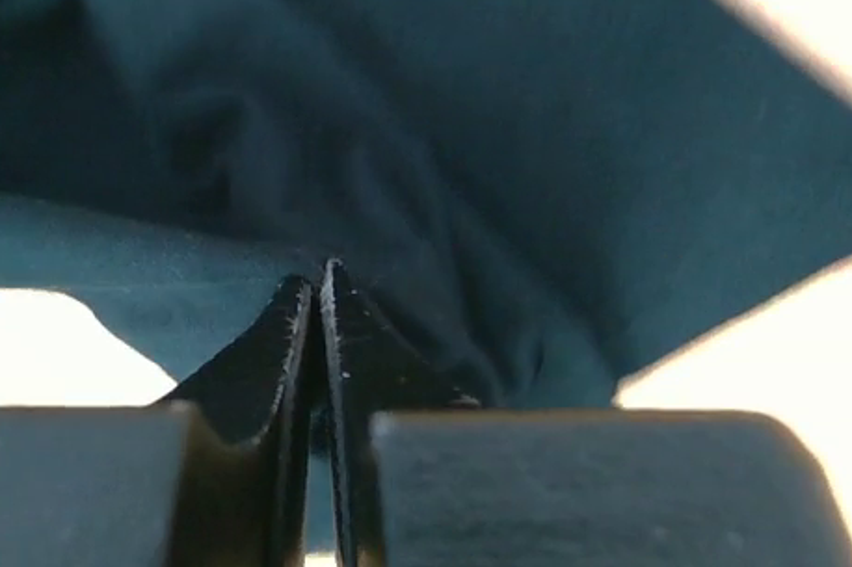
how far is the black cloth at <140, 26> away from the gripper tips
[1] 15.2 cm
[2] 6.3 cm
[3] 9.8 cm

[3]

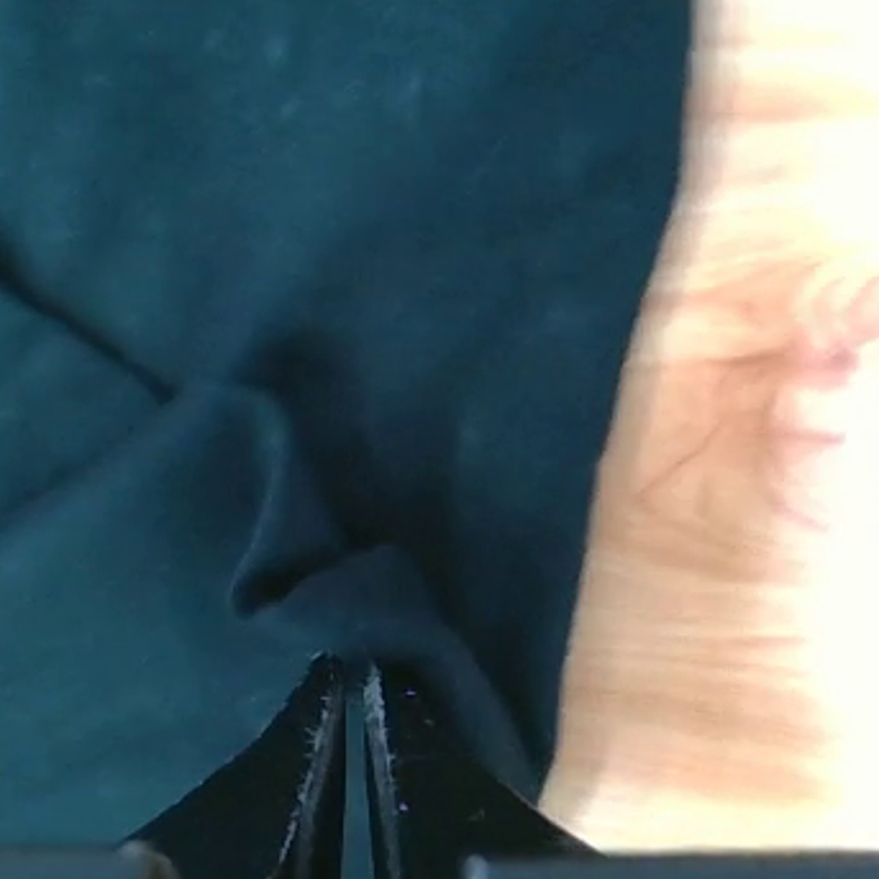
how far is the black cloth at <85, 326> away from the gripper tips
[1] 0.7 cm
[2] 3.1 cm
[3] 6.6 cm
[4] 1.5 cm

[3]

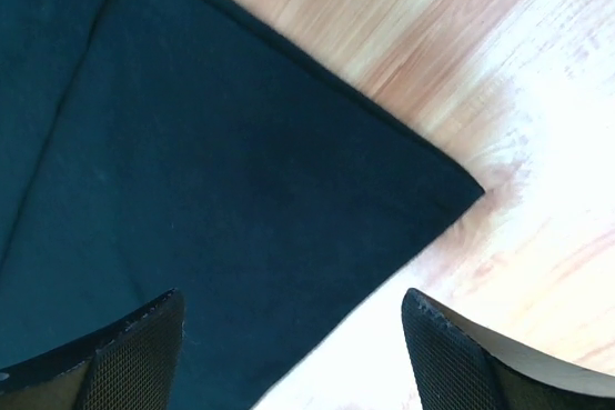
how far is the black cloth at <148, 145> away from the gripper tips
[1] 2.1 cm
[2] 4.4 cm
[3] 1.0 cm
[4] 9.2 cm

[4]

